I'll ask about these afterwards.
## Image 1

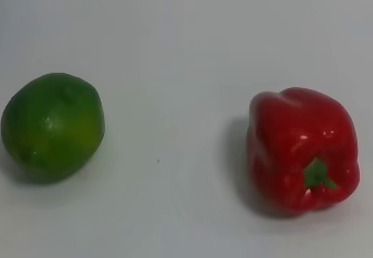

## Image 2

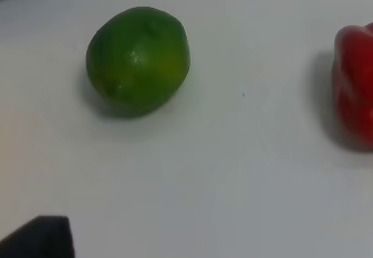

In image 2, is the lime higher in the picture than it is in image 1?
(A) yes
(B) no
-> (A) yes
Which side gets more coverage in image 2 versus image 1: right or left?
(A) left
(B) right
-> (A) left
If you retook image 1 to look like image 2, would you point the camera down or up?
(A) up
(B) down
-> (B) down
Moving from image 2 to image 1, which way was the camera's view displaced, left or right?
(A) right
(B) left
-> (A) right
